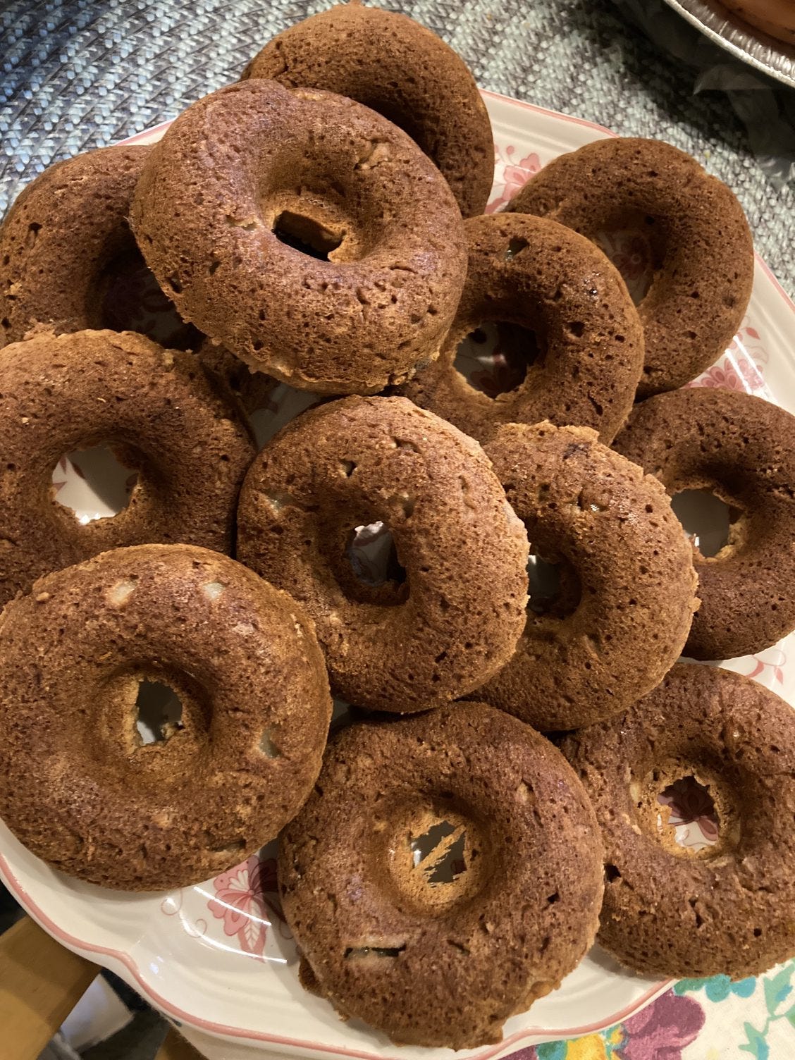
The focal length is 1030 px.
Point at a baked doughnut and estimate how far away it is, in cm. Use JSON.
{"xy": [460, 919], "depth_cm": 24.3}
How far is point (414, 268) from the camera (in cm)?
22.9
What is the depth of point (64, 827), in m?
0.223
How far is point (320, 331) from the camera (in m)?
0.223
